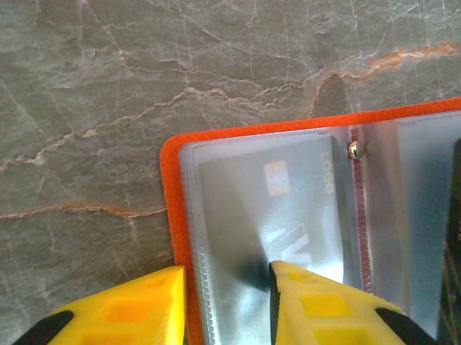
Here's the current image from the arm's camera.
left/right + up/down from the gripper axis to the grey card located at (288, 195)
right by 20 millimetres, up by 22 millimetres
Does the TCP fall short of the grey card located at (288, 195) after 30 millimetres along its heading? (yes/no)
no
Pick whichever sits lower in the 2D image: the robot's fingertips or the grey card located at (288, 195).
the robot's fingertips
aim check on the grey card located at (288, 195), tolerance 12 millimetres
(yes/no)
no
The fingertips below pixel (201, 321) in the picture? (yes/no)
no
